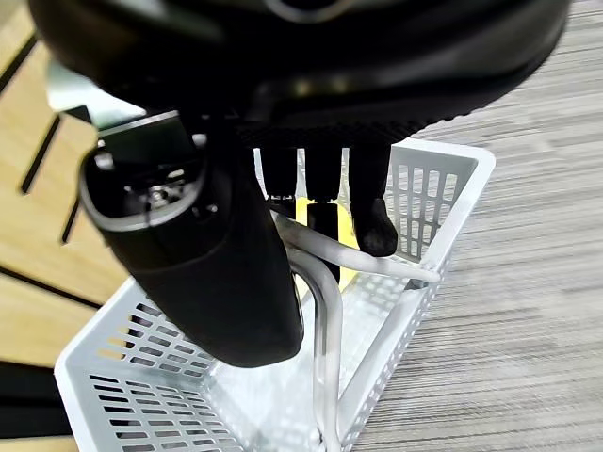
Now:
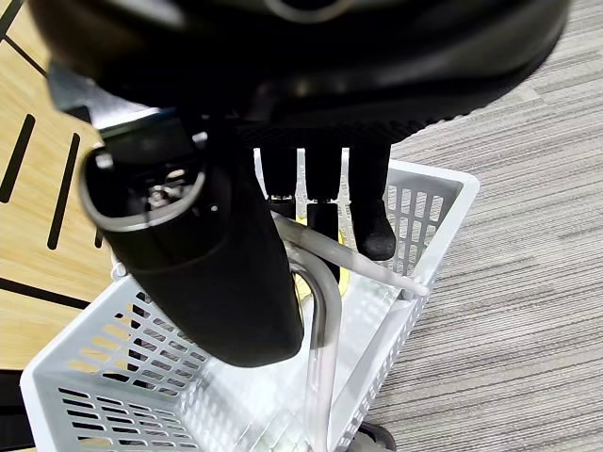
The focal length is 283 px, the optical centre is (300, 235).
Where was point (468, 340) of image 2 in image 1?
[468, 386]
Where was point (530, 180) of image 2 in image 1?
[544, 228]
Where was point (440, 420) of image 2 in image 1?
out of view
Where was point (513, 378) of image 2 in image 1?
[511, 431]
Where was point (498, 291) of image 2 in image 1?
[503, 338]
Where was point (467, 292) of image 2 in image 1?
[471, 335]
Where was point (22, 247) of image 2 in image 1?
[34, 240]
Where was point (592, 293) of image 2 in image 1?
[597, 351]
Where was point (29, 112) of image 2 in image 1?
hidden
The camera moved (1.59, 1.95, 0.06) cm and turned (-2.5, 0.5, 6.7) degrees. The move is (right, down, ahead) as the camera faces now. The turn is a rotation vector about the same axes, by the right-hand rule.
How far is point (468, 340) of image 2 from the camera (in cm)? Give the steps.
Match in image 1: (468, 386)
Lens distortion: small
With the camera's turn undone = (468, 386) rotated by (2.5, -0.5, -6.7) degrees = (477, 350)
Disparity in y = 350 - 340 = 10 px
Pixels from centre = 350 - 235 = 115 px
Depth = (focal length * move down - pixels from centre * move ahead) / disparity = (283 * 1.95 - 115 * 0.06) / 10 = (551.85 - 6.9) / 10 = 544.95 / 10 = 54.5 cm
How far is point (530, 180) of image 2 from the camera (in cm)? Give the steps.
Match in image 1: (544, 228)
Lens distortion: small
With the camera's turn undone = (544, 228) rotated by (2.5, -0.5, -6.7) degrees = (538, 188)
Disparity in x = 538 - 530 = 8 px, too small to triangulate
Depth: about 65.8 cm
